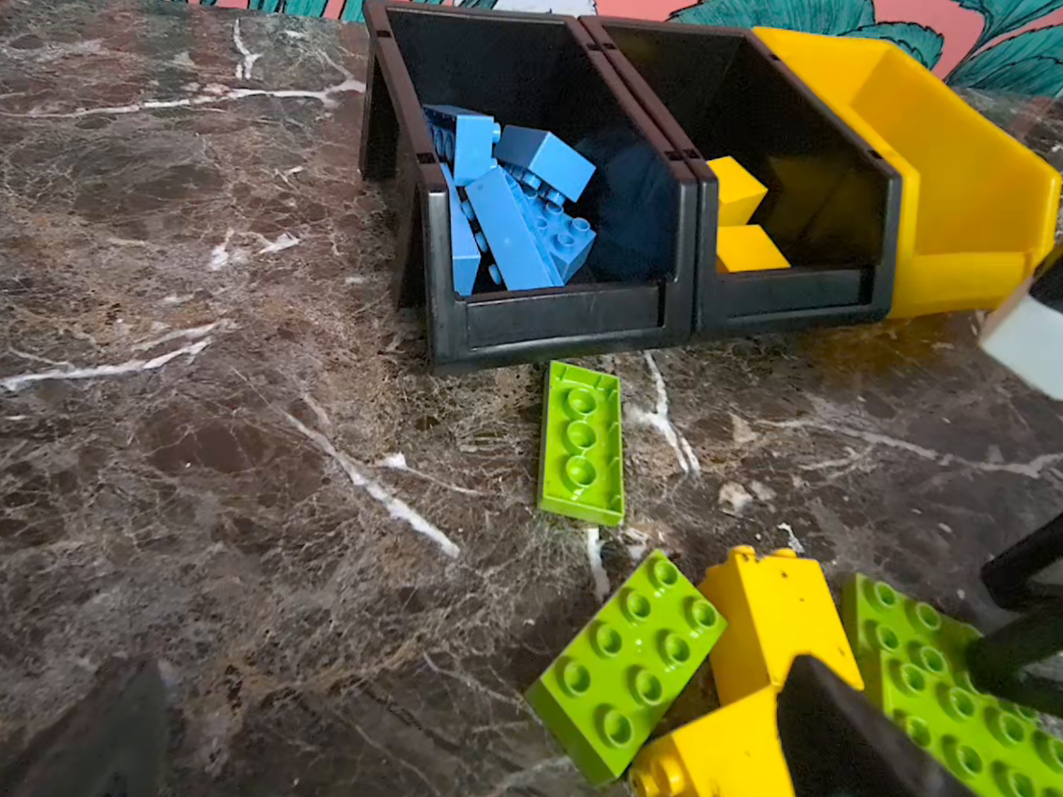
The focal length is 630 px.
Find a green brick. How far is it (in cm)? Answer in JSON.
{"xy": [604, 694], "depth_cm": 18.9}
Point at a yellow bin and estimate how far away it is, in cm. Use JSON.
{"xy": [976, 194], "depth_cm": 37.5}
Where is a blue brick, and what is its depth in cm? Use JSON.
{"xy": [535, 151], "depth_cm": 30.4}
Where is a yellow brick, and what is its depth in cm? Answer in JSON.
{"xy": [740, 190], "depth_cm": 35.6}
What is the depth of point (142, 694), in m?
0.090
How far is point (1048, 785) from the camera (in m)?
0.197
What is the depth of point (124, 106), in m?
0.353
